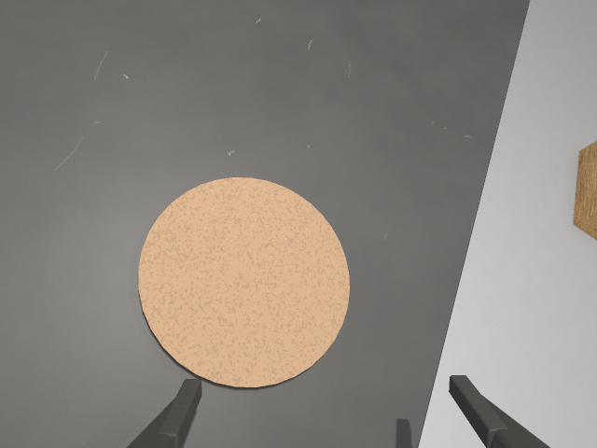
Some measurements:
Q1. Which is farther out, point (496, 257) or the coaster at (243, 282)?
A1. I'd go with point (496, 257).

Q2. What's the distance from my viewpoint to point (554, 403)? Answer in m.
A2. That's 1.224 metres.

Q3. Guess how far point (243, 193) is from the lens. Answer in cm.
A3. Depth: 20.2 centimetres.

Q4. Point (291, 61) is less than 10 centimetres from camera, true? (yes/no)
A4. No.

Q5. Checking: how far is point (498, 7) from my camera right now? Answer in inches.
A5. The camera is 14.8 inches from point (498, 7).

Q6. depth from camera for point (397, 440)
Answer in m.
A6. Roughly 0.185 metres from the viewpoint.

